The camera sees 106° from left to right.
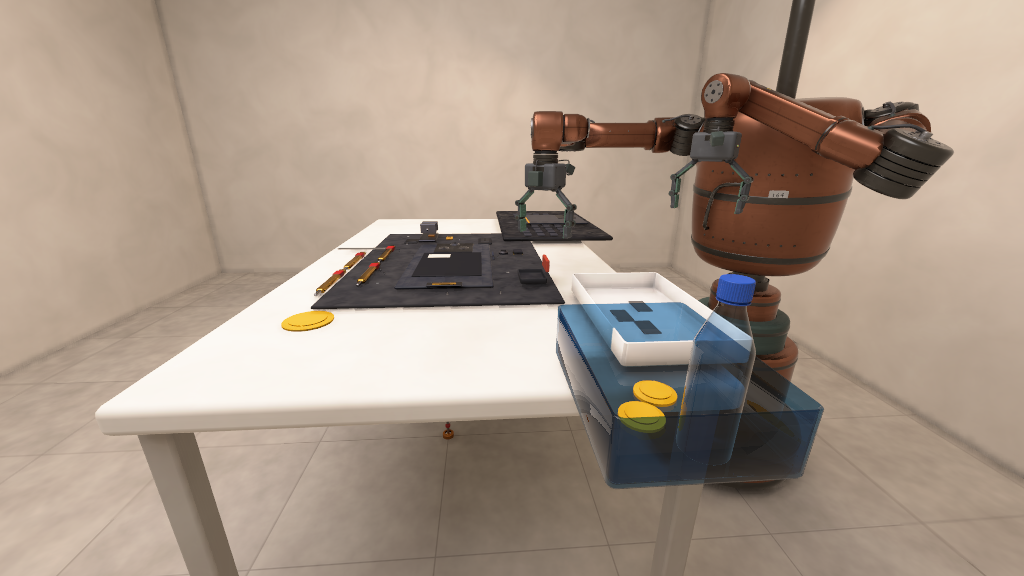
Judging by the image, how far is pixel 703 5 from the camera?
3203 millimetres

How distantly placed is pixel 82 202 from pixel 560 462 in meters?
3.141

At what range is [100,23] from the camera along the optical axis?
2491 mm

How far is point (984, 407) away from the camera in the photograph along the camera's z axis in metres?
1.492

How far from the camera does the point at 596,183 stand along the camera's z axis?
3.609m

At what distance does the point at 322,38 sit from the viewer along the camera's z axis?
120.98 inches

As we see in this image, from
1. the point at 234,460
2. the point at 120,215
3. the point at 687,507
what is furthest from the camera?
the point at 120,215

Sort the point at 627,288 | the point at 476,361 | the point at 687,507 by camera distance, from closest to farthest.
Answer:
1. the point at 476,361
2. the point at 687,507
3. the point at 627,288

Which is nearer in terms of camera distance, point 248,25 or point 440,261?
point 440,261

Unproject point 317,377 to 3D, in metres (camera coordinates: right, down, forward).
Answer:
(-0.309, 0.142, 0.620)

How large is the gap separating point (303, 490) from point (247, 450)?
0.355 m

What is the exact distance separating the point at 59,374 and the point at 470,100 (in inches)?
121.83

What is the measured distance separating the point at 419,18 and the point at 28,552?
3543 millimetres

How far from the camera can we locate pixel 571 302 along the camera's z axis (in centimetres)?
93.9

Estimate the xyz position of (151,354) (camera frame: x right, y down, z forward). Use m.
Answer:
(-2.002, 0.369, 2.170)

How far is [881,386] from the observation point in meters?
1.877

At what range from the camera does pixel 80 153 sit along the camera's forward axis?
2.352 metres

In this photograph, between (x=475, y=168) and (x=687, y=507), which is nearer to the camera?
(x=687, y=507)

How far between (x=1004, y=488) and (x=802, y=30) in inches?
66.39

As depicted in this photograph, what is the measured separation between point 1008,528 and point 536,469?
1.456m

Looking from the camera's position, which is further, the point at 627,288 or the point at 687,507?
the point at 627,288

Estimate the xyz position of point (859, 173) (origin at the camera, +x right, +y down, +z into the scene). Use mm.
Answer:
(658, -217, 740)

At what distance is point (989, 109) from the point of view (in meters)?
1.463
